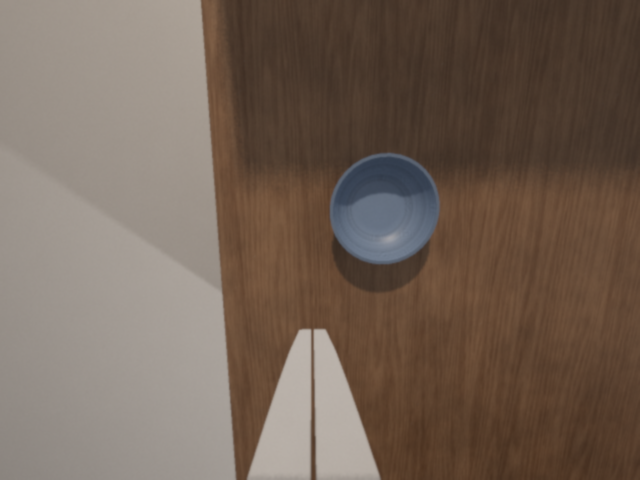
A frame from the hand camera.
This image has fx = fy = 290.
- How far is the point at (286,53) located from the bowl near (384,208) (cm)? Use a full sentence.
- Taking depth into account, the point at (286,53) and the bowl near (384,208) are 17.1 centimetres apart.
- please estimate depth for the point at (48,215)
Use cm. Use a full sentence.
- The estimated depth of the point at (48,215) from the camera is 108.4 centimetres.
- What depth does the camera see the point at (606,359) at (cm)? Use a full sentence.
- The depth of the point at (606,359) is 34.2 centimetres.
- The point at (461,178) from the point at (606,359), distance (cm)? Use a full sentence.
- The distance separating the point at (461,178) and the point at (606,359) is roughly 28.8 centimetres.
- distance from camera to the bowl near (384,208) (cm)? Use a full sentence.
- The photo places the bowl near (384,208) at a depth of 29.1 centimetres.
